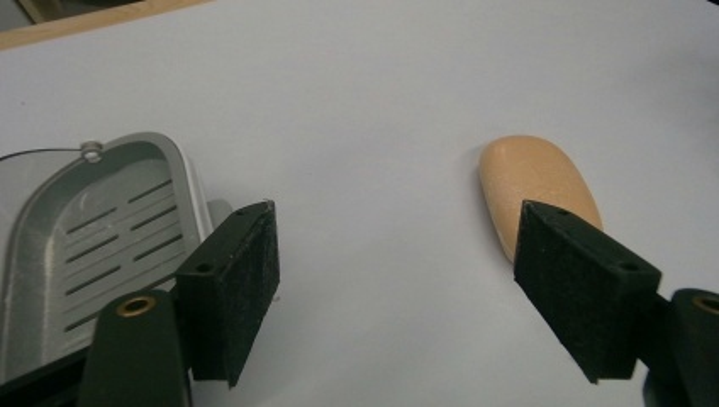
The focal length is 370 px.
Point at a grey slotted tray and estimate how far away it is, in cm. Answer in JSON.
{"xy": [102, 243], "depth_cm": 16.6}
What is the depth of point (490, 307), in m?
0.18
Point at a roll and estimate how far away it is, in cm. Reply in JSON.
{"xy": [531, 182], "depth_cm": 20.0}
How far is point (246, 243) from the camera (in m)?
0.08
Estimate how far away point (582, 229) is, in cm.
8.1
